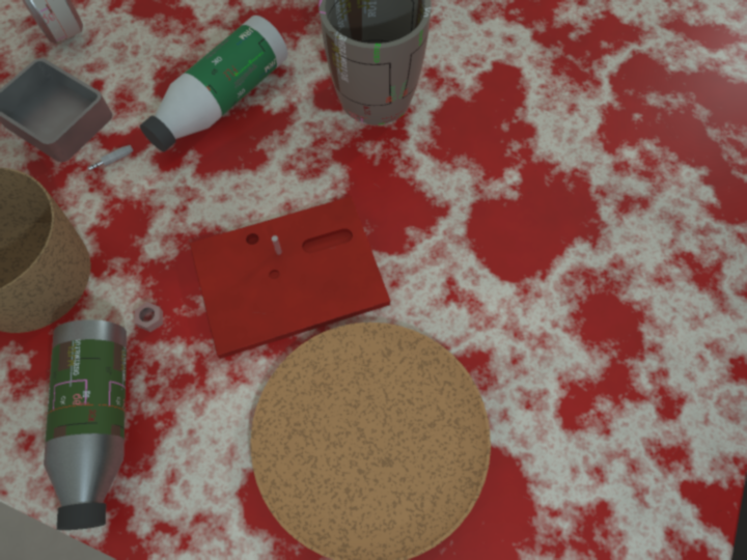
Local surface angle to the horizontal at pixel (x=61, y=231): 88 degrees
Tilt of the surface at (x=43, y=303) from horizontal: 86 degrees
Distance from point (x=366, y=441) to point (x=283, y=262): 0.160 m
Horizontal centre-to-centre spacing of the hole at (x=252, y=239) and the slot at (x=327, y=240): 0.063 m
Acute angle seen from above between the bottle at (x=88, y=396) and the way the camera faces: 7 degrees
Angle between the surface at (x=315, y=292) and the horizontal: 0 degrees
